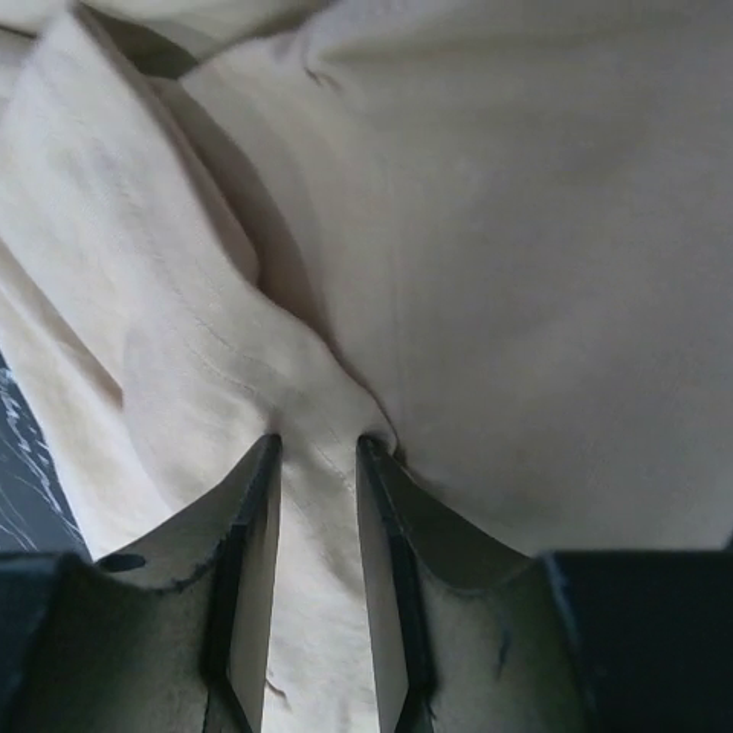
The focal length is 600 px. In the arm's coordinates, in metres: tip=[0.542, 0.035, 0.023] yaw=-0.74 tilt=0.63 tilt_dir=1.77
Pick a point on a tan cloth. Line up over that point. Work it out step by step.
Tan cloth: at (498, 225)
Going straight down, the gripper lands at: (326, 440)
Gap right in the picture ≈ 0.033 m
Gap up in the picture ≈ 0.057 m
Picture right, in the arm's axes = (cos(yaw), sin(yaw)) = (cos(-0.74), sin(-0.74)) = (0.738, -0.674)
Picture up, in the arm's axes = (-sin(yaw), cos(yaw)) = (0.674, 0.738)
Move = gap right · picture right + gap up · picture up = 0.033 · (0.738, -0.674) + 0.057 · (0.674, 0.738) = (0.063, 0.020) m
Target = tip + move = (0.542, 0.035) + (0.063, 0.020) = (0.605, 0.055) m
Distance to move = √(0.063² + 0.020²) = 0.066 m
Lined up already (within 0.02 m)? 0.066 ≥ 0.02, so no
